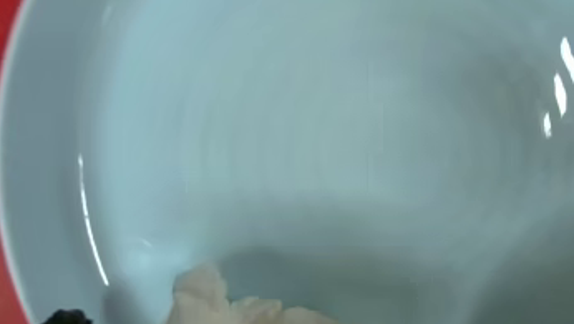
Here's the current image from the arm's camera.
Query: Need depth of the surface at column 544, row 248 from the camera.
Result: Approximately 14.9 cm.
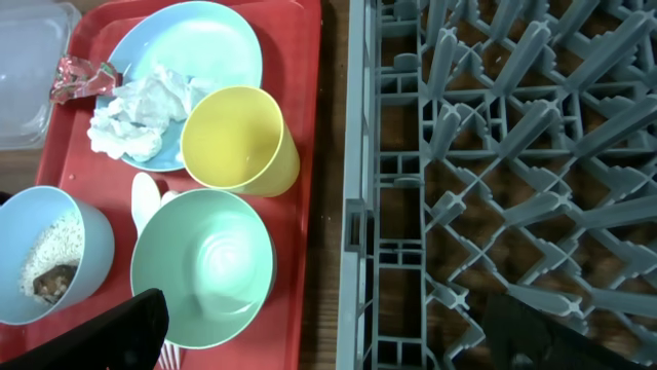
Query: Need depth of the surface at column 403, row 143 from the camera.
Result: Approximately 29.2 cm.
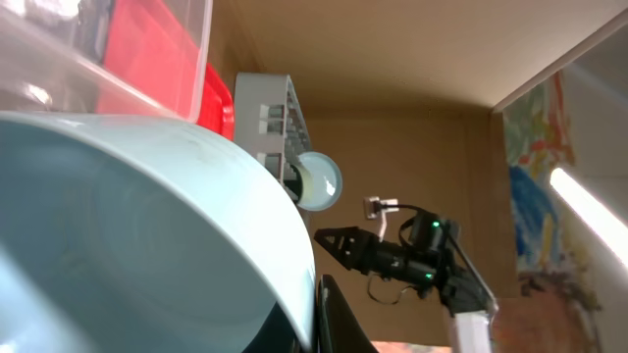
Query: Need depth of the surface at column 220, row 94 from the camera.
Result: Approximately 52.0 cm.
